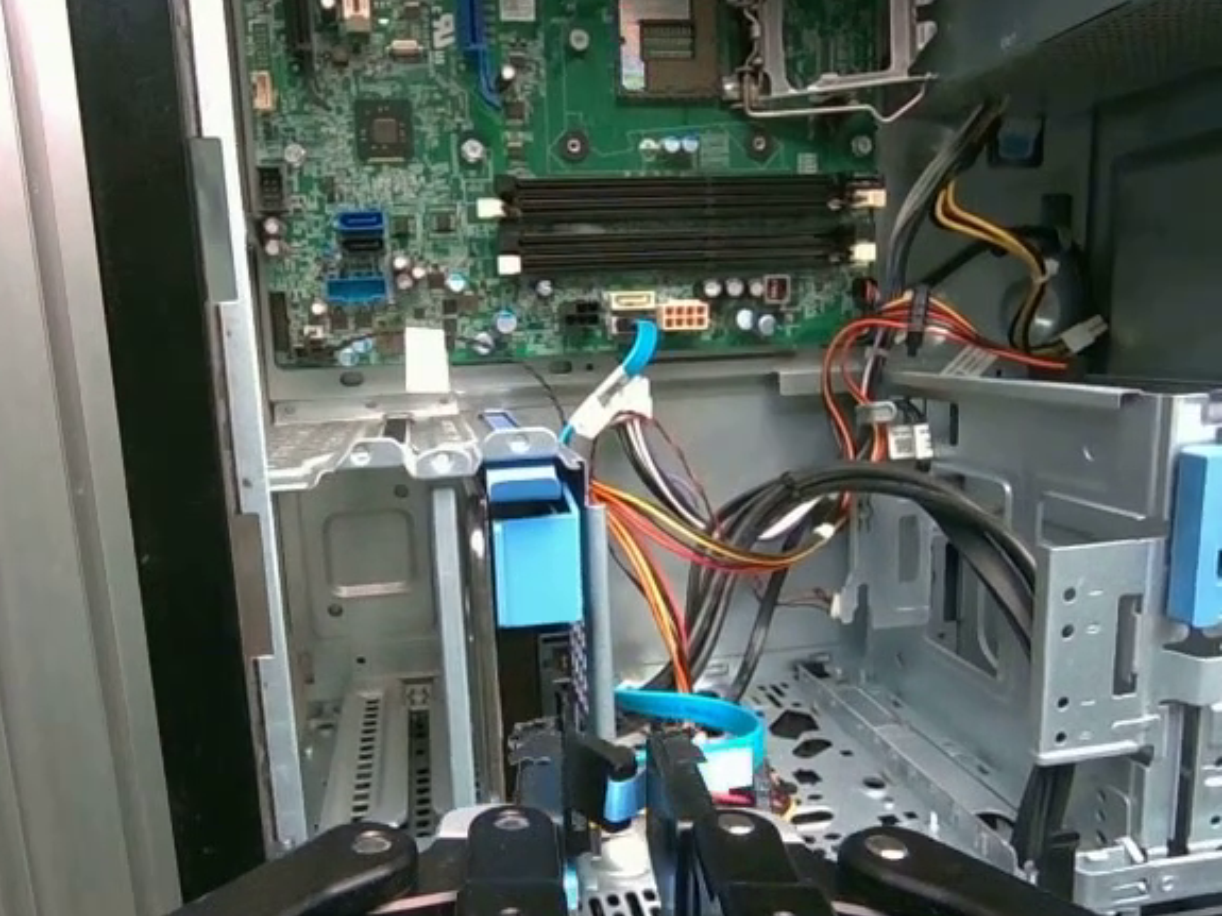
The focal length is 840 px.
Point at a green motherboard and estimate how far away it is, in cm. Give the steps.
Pixel: (506, 158)
Endpoints: (253, 154), (872, 154)
Apparent size = 872 - 253 = 619 px
Actual size ~ 24.5 cm
Depth = focal length * actual size / apparent size = 840 * 24.5 / 619 = 33.2 cm
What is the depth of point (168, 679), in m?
0.176
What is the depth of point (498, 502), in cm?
19.9
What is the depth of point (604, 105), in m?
0.326
